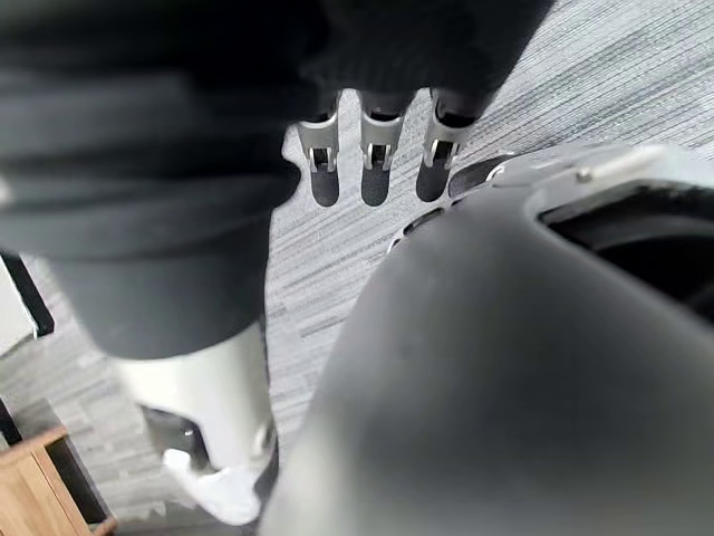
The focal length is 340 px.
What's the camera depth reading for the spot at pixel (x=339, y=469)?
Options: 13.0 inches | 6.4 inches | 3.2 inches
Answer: 3.2 inches
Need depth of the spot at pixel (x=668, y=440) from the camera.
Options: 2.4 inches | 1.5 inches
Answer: 2.4 inches
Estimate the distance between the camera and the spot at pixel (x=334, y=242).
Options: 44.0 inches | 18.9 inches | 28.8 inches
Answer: 28.8 inches
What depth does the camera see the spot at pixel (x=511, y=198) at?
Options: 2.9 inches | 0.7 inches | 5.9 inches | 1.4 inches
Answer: 5.9 inches
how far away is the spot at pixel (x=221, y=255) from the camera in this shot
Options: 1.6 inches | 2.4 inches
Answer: 2.4 inches
